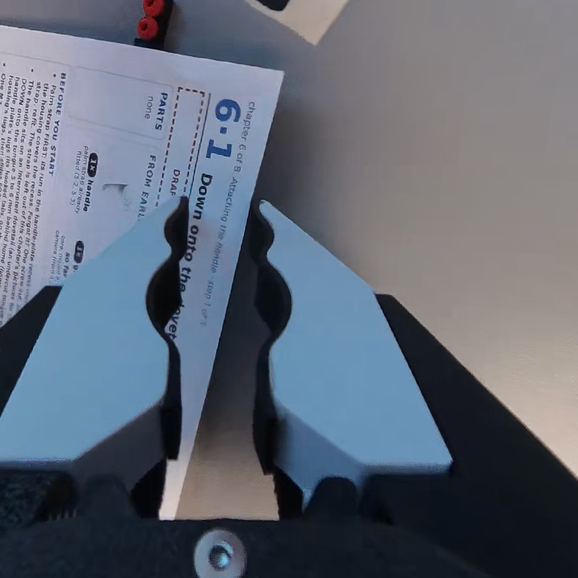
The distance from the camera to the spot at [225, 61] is 144mm.
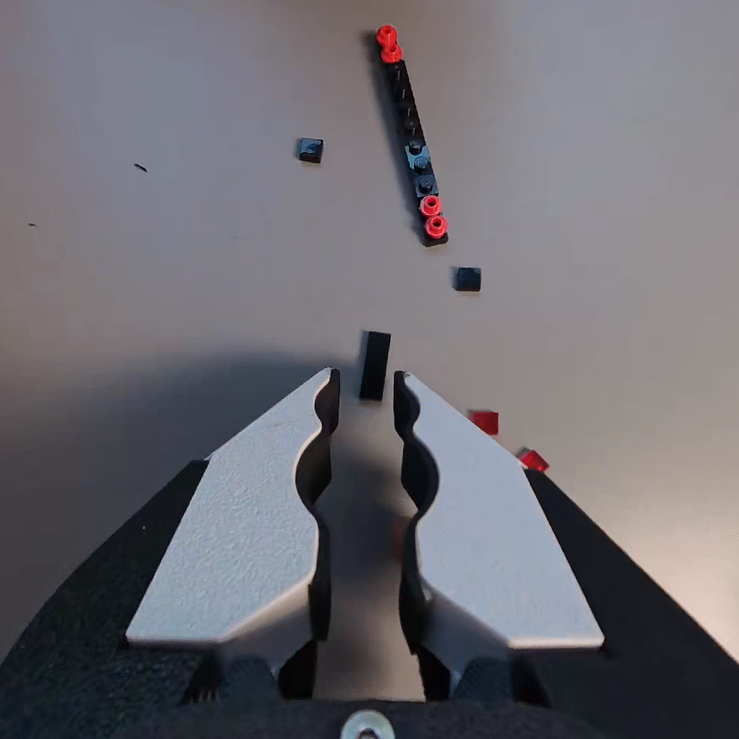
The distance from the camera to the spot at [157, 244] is 178mm.
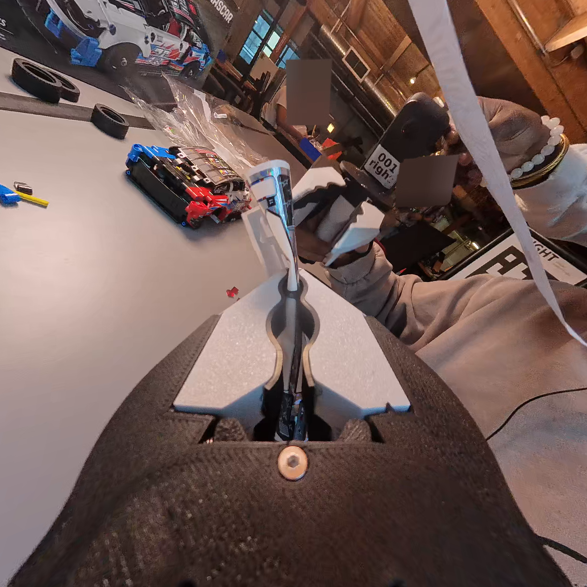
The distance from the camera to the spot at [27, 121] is 275mm.
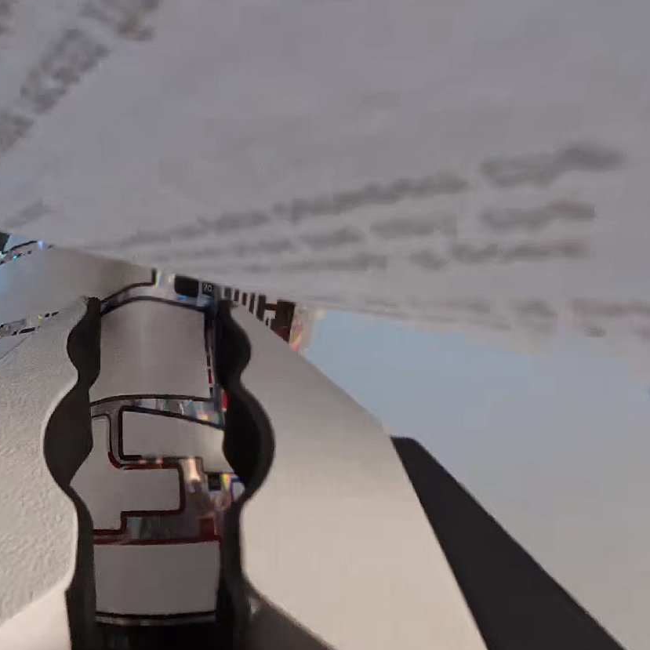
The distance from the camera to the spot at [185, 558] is 112mm.
